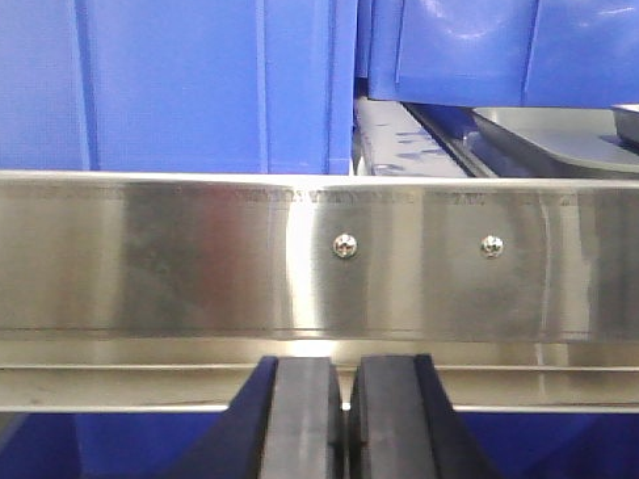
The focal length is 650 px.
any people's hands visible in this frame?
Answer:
No, there are no hands in view.
What depth does the camera see the spot at pixel (194, 257) at? A rough figure will do. Spell it out.
Answer:
ten inches
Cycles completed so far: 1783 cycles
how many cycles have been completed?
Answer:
1783 cycles have been completed so far.
What distance is point (448, 72) from the camera at? A rough figure will do. Spell it out.
Answer:
twenty inches
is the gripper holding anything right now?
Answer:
No, it doesn't appear to be holding anything.
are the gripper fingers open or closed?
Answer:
Closed, or very nearly
What's the spatial distance between point (631, 15) and the spot at pixel (194, 257)? A rough figure will do. Spell it out.
Answer:
sixteen inches
